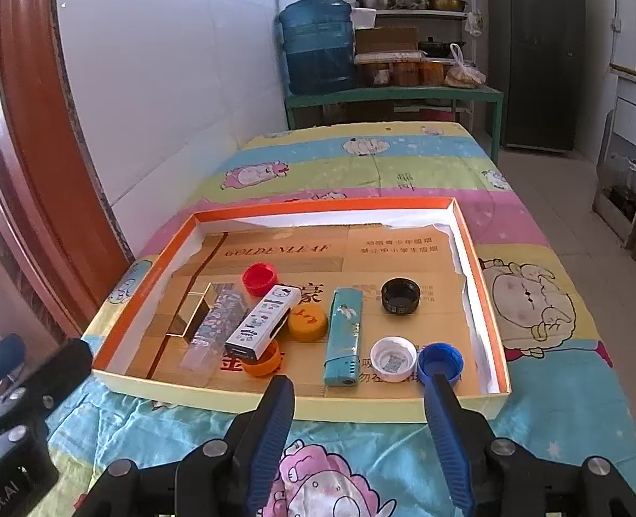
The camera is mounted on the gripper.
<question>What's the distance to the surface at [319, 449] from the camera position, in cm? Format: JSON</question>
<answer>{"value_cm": 17.4}</answer>
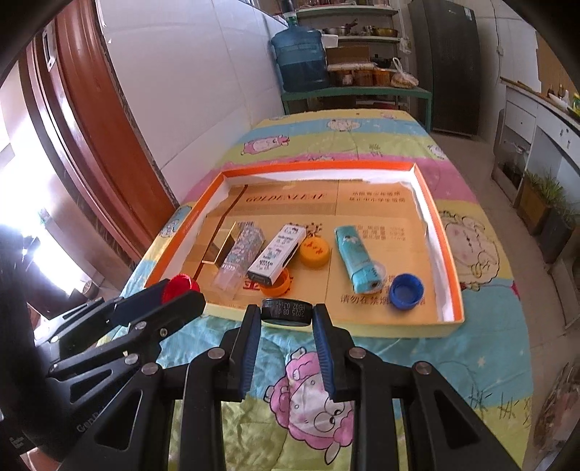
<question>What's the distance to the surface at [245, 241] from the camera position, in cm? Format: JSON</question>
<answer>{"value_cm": 22.9}</answer>
